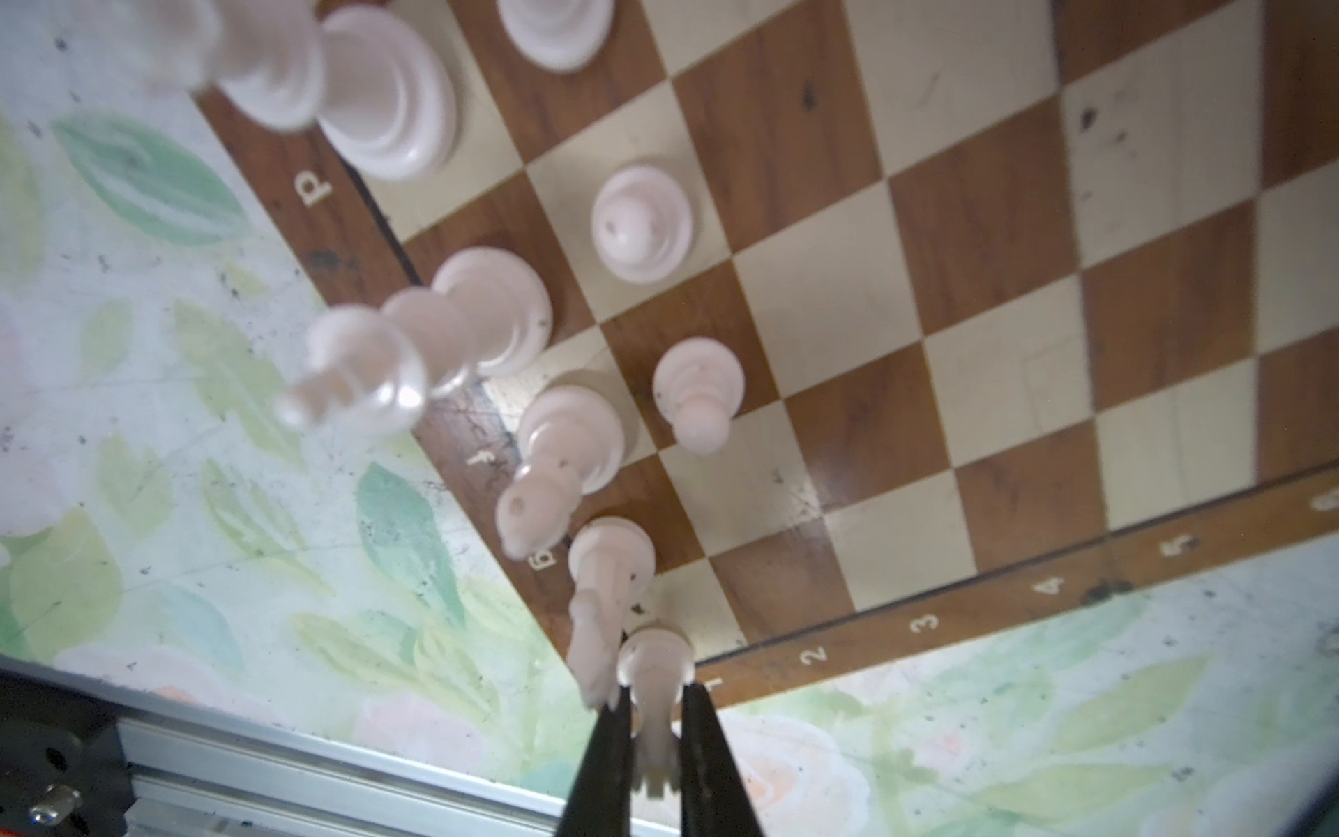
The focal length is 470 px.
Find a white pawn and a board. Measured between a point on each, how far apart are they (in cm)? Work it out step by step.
White pawn: at (644, 210), depth ≈ 7.0 cm
Board: at (1006, 271), depth ≈ 7.7 cm
Gap across the image ≈ 6.0 cm
Depth gap = 7.7 - 7.0 = 0.7 cm
Distance = √(gap across the image² + depth gap²) = √(6.0² + 0.7²) = 6.0 cm
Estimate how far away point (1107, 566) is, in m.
0.096
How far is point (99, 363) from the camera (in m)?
0.110
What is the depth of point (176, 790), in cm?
17.5
